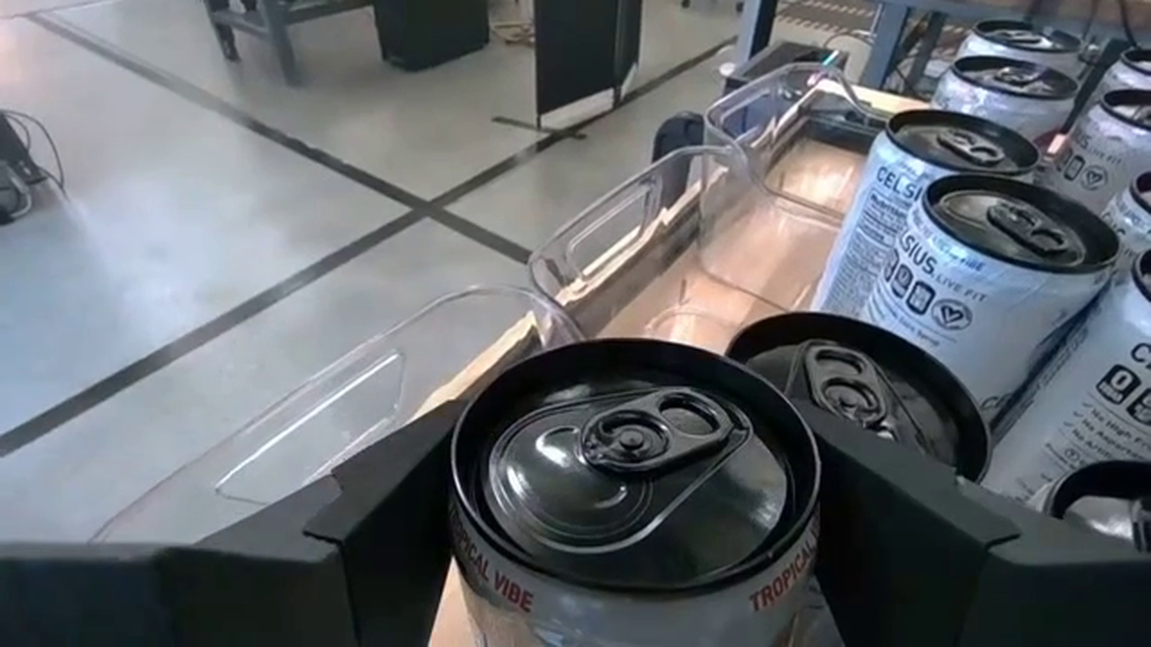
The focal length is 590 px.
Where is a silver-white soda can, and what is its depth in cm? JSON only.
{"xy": [1000, 259], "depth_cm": 16.0}
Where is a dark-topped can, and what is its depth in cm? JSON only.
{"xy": [1017, 92], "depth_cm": 26.2}
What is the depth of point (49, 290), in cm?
173.0
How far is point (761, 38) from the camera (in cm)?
298.1
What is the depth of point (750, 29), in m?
2.959
